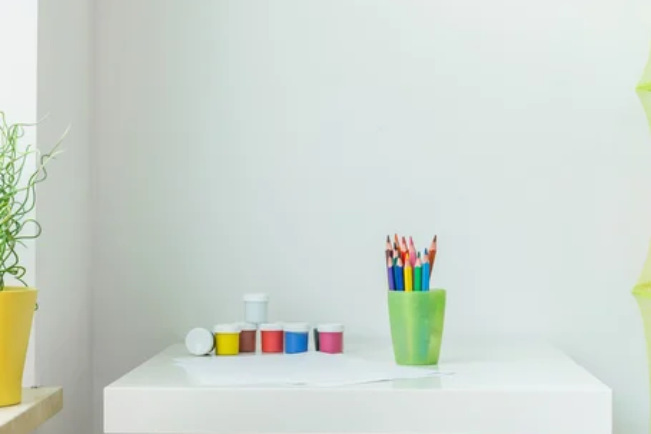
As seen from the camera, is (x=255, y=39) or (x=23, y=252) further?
(x=255, y=39)

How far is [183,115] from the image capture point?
1.72 metres

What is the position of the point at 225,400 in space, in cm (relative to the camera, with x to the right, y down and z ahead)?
(-11, 21, 123)

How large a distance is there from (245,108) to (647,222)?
663 mm

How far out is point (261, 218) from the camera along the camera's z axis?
1.72 meters

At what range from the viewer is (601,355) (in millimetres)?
1708

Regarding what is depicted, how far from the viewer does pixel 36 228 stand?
1.41 meters

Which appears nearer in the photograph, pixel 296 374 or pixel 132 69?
pixel 296 374

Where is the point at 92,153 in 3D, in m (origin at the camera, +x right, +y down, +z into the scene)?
(-0.37, -0.10, 1.71)

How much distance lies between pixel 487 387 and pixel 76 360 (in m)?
0.67

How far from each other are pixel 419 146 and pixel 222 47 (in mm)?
351

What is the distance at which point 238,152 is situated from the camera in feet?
5.65

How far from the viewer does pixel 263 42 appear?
67.7 inches

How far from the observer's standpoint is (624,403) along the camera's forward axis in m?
1.71

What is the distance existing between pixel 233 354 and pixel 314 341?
132 mm

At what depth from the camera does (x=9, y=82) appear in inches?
55.2

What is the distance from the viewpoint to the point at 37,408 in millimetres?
1274

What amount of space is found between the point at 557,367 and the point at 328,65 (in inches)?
24.3

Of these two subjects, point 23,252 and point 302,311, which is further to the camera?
point 302,311

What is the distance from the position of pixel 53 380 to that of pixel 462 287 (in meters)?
0.64

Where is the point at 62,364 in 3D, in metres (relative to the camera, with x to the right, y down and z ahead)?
(-0.37, 0.21, 1.53)
